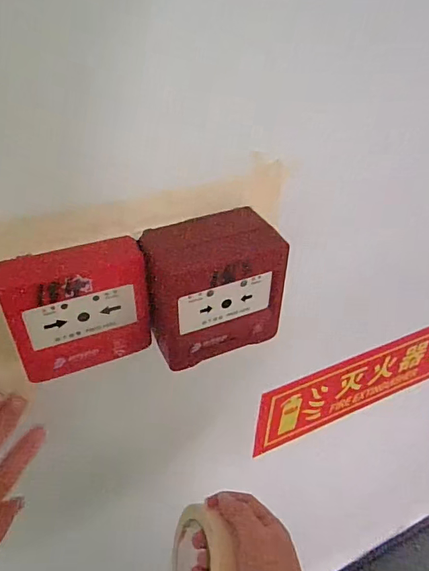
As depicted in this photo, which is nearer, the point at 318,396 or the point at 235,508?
the point at 235,508

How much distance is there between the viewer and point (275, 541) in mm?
383

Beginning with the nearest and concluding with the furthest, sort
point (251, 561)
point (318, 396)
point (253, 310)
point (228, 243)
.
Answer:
point (228, 243), point (253, 310), point (251, 561), point (318, 396)

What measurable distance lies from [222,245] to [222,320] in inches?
2.23

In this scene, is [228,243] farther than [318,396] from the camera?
No

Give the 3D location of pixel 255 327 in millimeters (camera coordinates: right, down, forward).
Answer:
(30, 31, 325)

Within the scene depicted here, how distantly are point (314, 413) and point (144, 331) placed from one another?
362 millimetres

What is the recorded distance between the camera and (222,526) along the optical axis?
0.396m

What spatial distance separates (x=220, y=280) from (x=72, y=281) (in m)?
0.090

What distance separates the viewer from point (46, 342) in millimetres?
283

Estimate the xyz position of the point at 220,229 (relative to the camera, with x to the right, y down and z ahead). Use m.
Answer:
(0.004, -0.038, 0.295)

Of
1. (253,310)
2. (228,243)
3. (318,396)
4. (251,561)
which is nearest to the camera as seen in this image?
(228,243)

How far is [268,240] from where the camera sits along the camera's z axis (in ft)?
0.951

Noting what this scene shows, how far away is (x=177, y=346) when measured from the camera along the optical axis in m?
0.300

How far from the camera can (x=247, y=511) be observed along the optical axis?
40.0cm

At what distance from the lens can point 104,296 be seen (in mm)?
285

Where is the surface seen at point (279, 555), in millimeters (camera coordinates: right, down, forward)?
(56, 234, 377)

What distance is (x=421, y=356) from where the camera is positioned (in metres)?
0.647

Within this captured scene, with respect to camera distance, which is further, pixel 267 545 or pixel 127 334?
pixel 267 545

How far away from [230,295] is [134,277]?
6.8 cm

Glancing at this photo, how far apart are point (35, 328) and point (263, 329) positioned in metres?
0.160

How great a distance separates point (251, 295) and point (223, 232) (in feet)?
0.162

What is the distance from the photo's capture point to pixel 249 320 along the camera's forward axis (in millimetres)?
319
